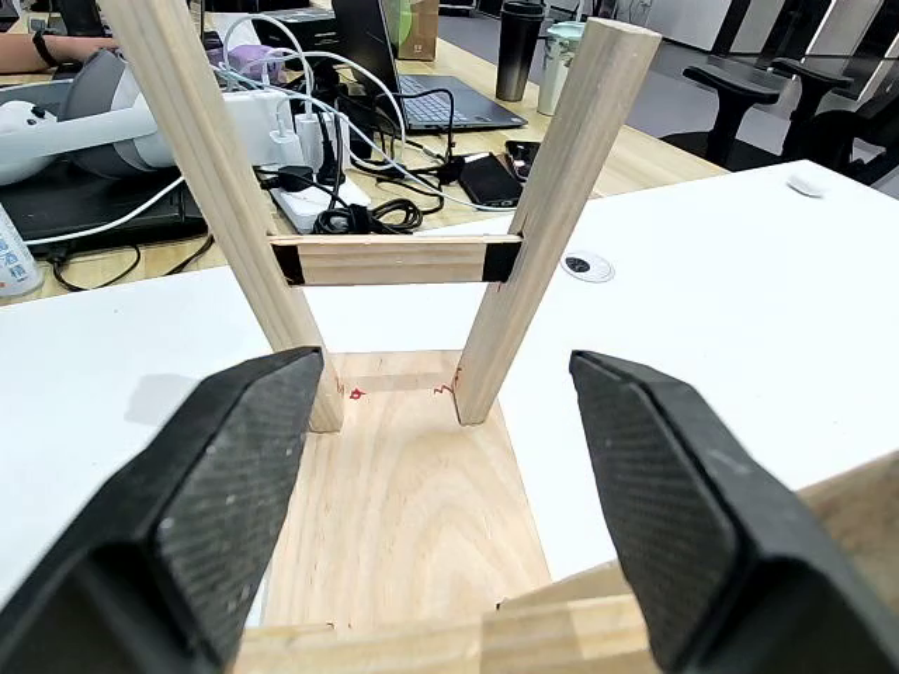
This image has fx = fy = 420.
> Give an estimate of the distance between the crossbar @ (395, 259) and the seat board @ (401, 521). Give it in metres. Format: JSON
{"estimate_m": 0.151}
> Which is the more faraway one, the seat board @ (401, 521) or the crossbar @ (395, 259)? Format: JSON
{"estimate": "seat board"}
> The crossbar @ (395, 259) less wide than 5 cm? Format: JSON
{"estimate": true}
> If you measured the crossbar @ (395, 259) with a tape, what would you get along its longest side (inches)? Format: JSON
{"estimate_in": 4.6}
